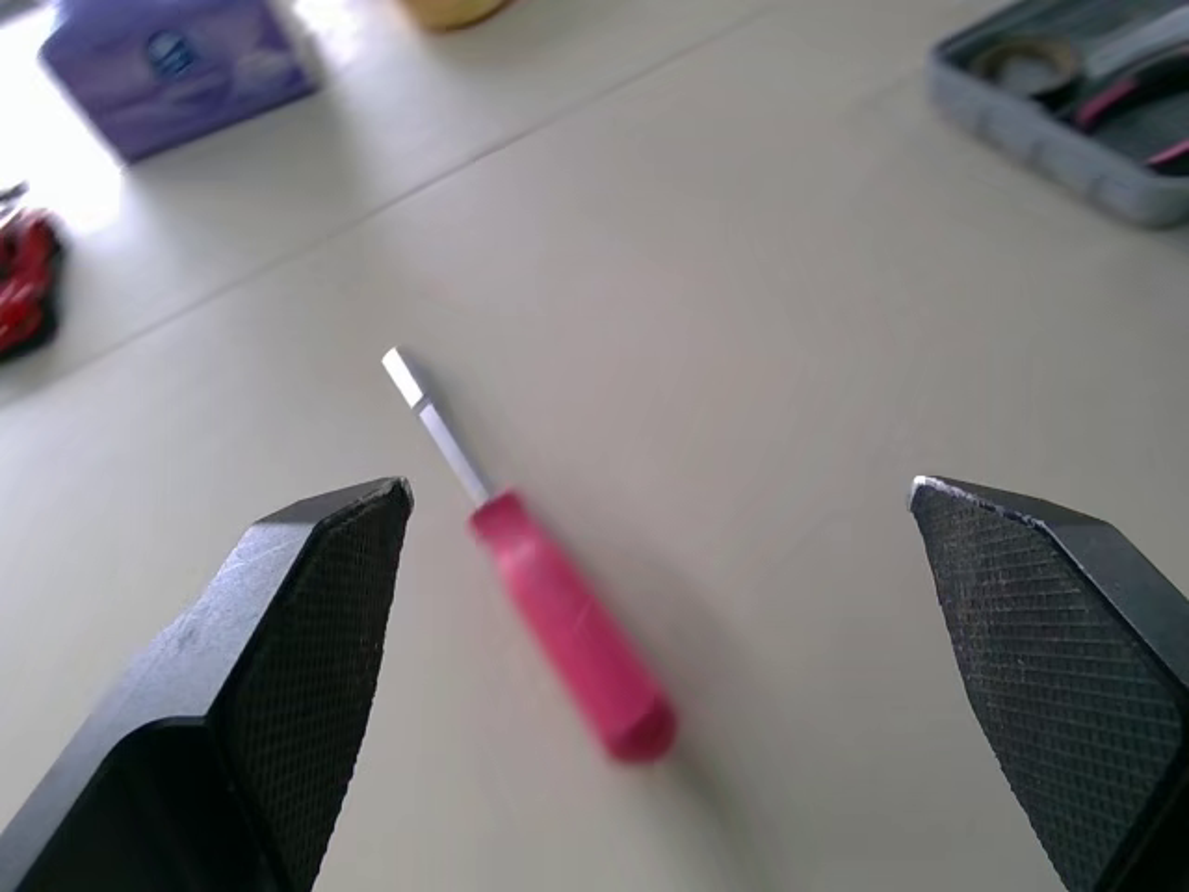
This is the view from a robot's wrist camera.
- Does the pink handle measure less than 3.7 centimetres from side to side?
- yes
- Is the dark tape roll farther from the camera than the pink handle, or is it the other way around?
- the dark tape roll
